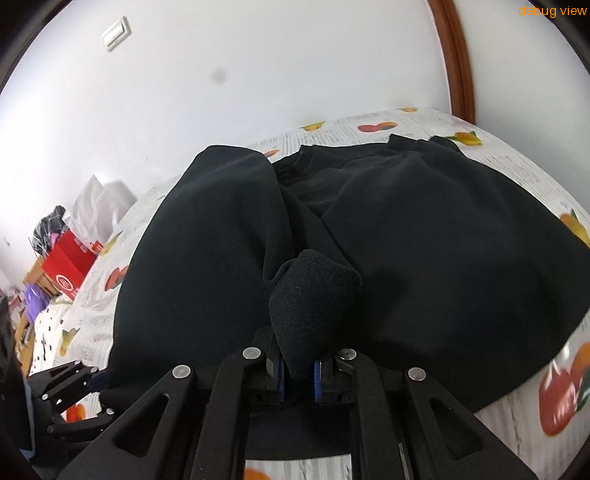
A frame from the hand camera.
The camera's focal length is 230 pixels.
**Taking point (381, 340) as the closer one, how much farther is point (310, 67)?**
Estimated 30.4 centimetres.

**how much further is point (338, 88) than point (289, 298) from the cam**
Close to 35.8 centimetres.

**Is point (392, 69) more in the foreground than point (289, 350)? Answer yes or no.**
no

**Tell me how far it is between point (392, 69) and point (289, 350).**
It's about 64.5 centimetres.

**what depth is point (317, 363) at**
Around 7.6 centimetres.

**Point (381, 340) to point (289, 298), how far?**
roughly 5.2 centimetres

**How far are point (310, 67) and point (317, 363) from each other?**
Best guess: 57.9 centimetres.

